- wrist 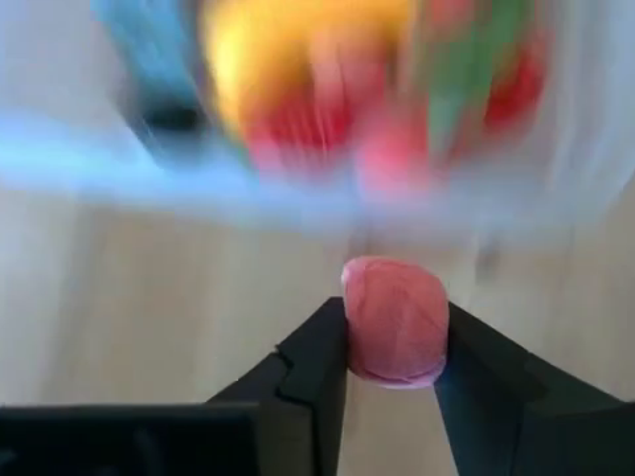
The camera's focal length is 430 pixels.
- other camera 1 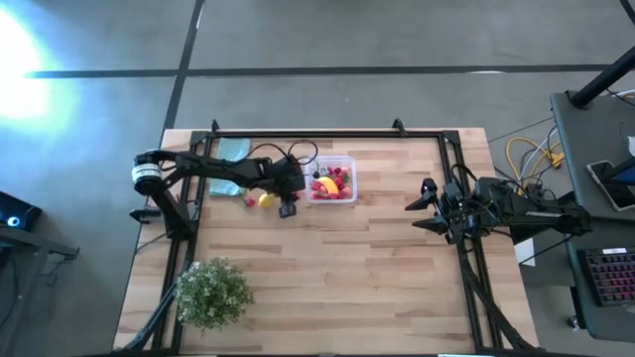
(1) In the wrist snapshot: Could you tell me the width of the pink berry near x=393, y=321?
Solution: About 0.021 meters, judging by the image.
